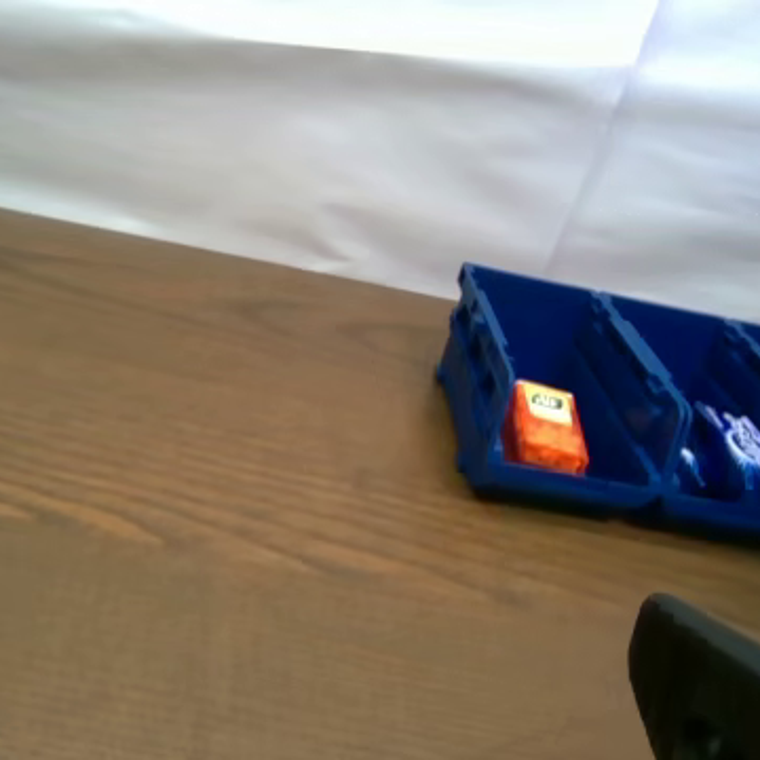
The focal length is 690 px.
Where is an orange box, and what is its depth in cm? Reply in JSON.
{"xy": [543, 429], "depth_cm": 38.0}
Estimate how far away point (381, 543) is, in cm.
34.7
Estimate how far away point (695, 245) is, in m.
0.570
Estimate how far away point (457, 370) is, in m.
0.451
